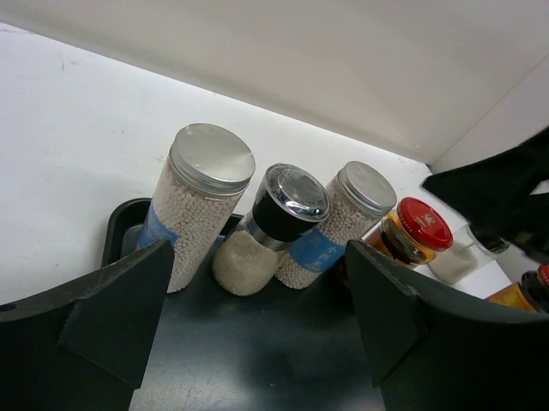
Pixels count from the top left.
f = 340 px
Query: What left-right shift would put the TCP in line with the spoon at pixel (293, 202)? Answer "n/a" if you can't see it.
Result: n/a
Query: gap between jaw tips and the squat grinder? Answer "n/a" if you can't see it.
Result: 11.3 centimeters
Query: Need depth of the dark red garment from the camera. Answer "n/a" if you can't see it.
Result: n/a
